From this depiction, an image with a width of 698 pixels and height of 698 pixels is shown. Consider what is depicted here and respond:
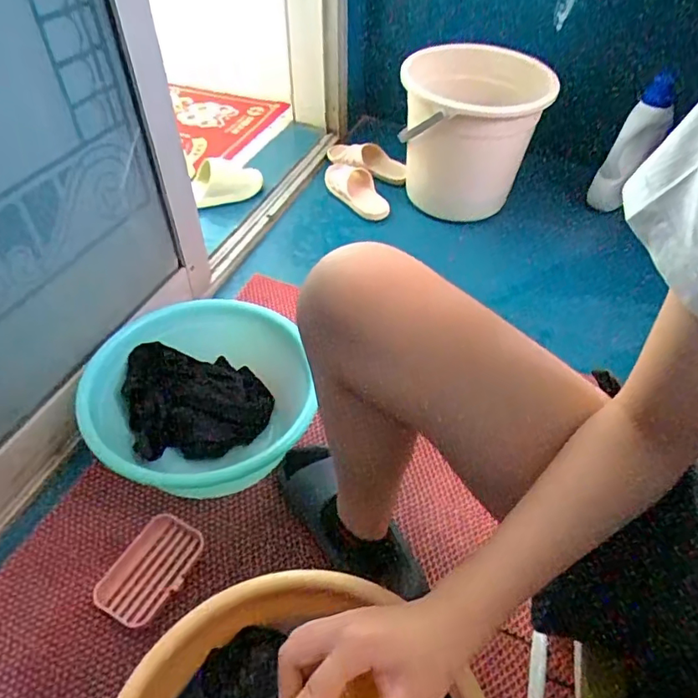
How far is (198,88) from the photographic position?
140.7cm

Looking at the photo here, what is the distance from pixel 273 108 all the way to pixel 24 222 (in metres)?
0.943

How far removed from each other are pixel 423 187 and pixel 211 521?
2.759 ft

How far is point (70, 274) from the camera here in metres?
0.731

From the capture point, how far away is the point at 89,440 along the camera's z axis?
65.6 centimetres

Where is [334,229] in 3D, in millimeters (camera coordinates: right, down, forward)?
(-34, -276, 1223)

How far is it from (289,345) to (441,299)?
443 mm

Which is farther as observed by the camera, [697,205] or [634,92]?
[634,92]

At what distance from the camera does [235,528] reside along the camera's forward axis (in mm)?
723

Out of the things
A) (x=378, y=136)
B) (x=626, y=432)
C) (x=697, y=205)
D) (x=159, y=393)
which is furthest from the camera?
(x=378, y=136)

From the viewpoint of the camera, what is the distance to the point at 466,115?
98.3 centimetres

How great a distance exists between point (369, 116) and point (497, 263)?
57.8cm

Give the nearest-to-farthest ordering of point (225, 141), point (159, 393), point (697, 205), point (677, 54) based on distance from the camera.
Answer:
point (697, 205), point (159, 393), point (677, 54), point (225, 141)

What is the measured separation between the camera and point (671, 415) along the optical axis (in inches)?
14.69

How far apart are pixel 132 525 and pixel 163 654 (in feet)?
1.004

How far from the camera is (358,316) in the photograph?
47.0cm

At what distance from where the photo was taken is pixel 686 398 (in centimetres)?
36.9

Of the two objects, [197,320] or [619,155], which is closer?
[197,320]

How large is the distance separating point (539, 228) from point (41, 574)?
3.771 ft

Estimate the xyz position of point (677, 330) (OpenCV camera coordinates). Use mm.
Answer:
(224, -13, 361)

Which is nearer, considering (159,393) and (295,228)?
(159,393)

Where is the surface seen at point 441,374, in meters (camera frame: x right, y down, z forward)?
(0.088, 0.024, 0.503)

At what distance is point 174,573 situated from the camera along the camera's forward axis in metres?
0.681
